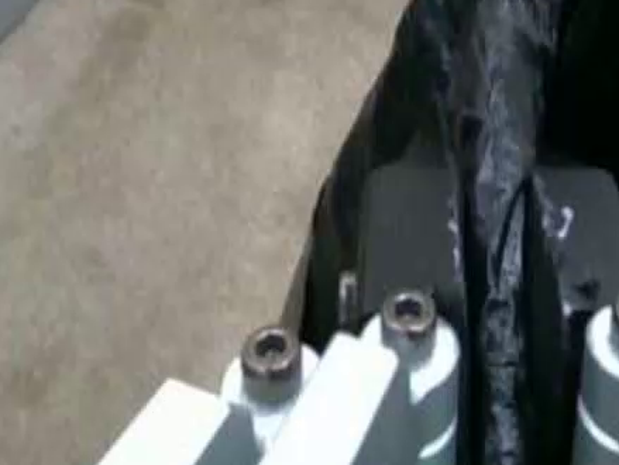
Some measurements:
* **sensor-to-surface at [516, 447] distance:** 8.6 centimetres
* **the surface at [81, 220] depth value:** 63.2 centimetres
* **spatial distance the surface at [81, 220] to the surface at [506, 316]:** 58.3 centimetres
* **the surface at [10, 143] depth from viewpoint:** 66.8 centimetres
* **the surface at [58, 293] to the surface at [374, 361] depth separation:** 51.3 centimetres
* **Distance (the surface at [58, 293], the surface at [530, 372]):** 54.5 centimetres
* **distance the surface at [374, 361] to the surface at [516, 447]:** 2.6 centimetres
